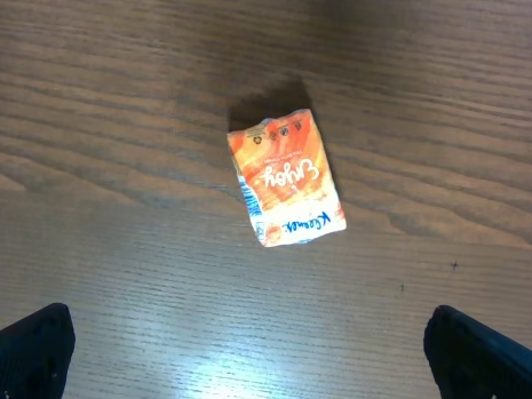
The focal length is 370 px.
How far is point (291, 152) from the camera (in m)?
0.21
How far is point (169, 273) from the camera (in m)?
0.25
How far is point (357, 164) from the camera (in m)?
0.24
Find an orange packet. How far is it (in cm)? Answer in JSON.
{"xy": [286, 180], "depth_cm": 20.9}
